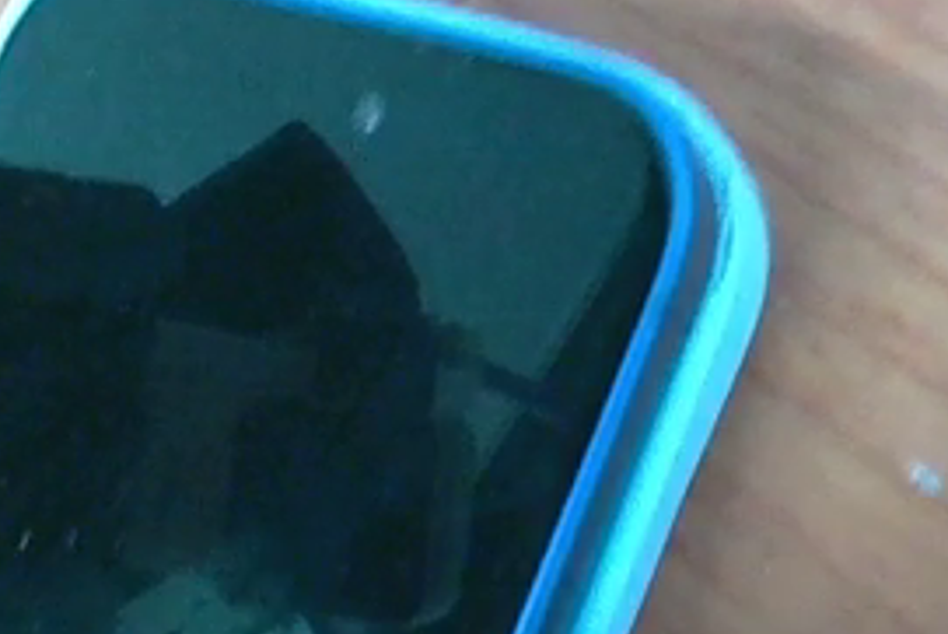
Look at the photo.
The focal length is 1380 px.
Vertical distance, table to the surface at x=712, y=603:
0 centimetres
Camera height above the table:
10 centimetres
